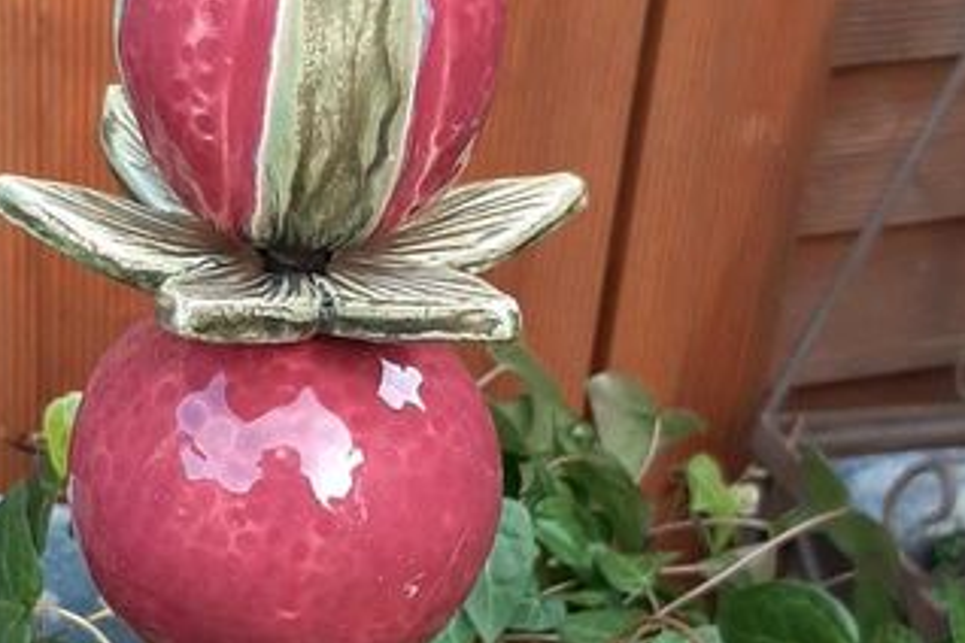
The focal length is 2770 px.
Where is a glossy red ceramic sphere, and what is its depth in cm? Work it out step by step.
Pixel: (283, 498)
Edges: (71, 483), (496, 514)
Apparent size = √((496 − 71)² + (514 − 483)²) = 426 px
True size ≈ 8.7 cm
Distance = focal length × true size ÷ apparent size = 2770 × 8.7 ÷ 426 = 56.6 cm
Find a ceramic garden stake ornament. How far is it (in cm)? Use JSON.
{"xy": [295, 256], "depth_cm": 56.6}
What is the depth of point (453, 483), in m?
0.57
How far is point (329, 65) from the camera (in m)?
0.53
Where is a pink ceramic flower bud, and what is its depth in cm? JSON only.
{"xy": [308, 62], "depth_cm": 53.0}
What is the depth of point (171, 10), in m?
0.54
